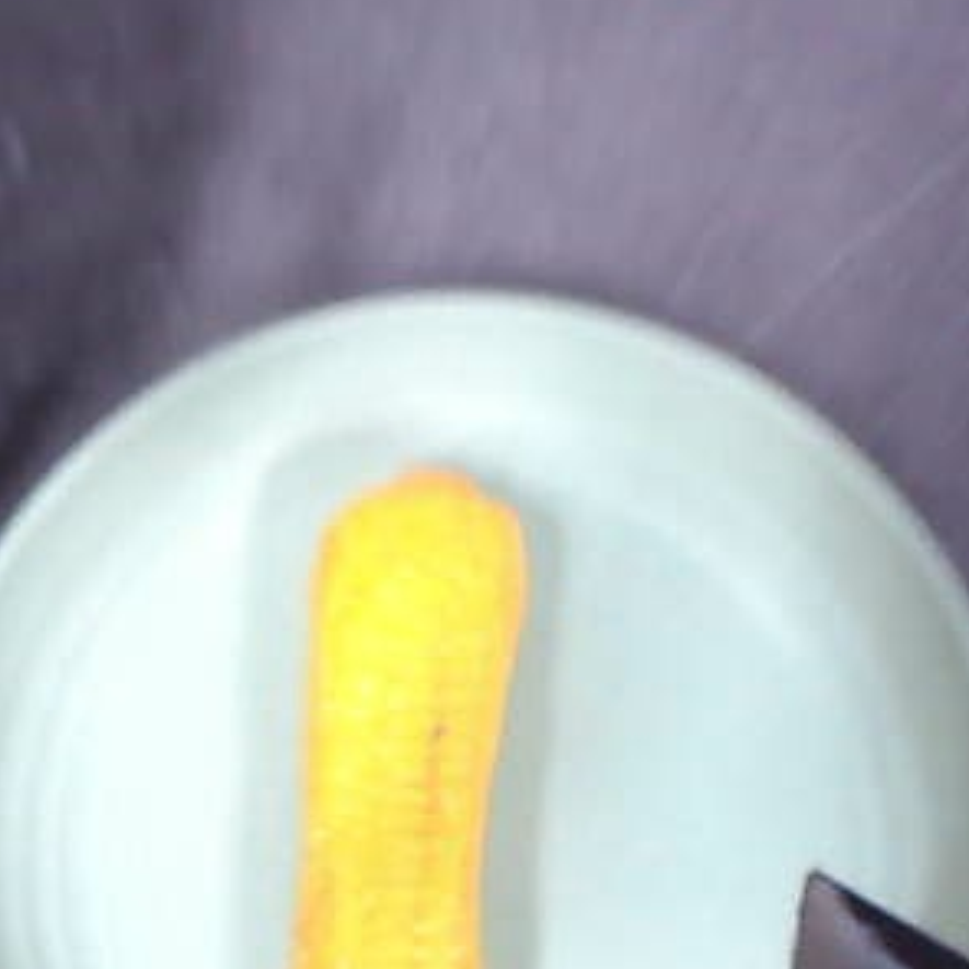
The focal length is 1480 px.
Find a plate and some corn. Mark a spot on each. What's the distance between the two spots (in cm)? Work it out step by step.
Plate: pixel (760, 698), depth ≈ 28.6 cm
Corn: pixel (415, 606), depth ≈ 25.5 cm
Gap in the image plane ≈ 6.9 cm
Depth gap = 28.6 - 25.5 = 3.1 cm
Distance = √(gap in the image plane² + depth gap²) = √(6.9² + 3.1²) = 7.6 cm
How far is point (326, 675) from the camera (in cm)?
25.7
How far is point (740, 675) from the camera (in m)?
0.29
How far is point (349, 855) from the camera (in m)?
0.25
